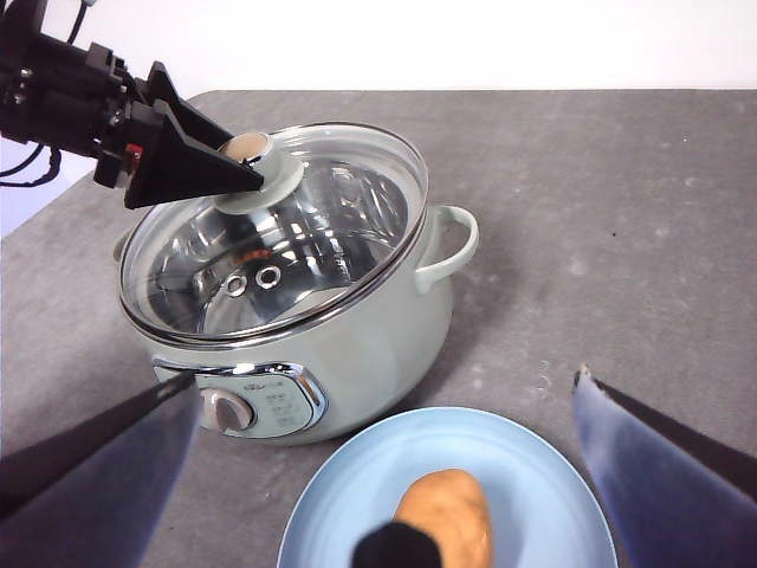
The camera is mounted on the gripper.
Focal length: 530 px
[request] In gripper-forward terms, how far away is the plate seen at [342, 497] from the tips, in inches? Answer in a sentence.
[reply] The fingertips would draw even with the plate seen at [342, 497] after a forward move of 7.0 inches.
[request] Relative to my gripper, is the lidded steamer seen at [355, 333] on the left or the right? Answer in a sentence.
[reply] The side of the gripper that the lidded steamer seen at [355, 333] is on is the left.
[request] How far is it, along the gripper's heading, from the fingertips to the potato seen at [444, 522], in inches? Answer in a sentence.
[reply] The approach-axis offset between the TCP and the potato seen at [444, 522] is 4.4 inches.
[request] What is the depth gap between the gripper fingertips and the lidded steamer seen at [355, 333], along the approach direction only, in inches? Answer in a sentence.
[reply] Along the tool axis, the lidded steamer seen at [355, 333] sits beyond the tool tip by 7.5 inches.
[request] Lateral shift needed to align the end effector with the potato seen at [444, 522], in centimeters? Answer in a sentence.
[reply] The sideways correction needed to align the end effector with the potato seen at [444, 522] is 3.1 centimeters right.
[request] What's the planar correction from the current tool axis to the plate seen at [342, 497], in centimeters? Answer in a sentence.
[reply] In the gripper's frame, pointing the fingers straight at the plate seen at [342, 497] calls for a shift of 3.1 centimeters left and 20.1 centimeters down.
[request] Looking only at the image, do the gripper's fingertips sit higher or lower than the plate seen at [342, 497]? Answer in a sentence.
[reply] In the image, the gripper's fingertips appear higher than the plate seen at [342, 497].
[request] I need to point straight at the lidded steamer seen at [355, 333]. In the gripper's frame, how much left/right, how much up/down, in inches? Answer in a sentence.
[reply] Aligning the claw with the lidded steamer seen at [355, 333] in the end effector's frame takes 0.8 inches left and 3.2 inches down.
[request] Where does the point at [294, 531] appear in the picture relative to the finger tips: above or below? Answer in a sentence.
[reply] The point at [294, 531] appears below the finger tips in the picture.
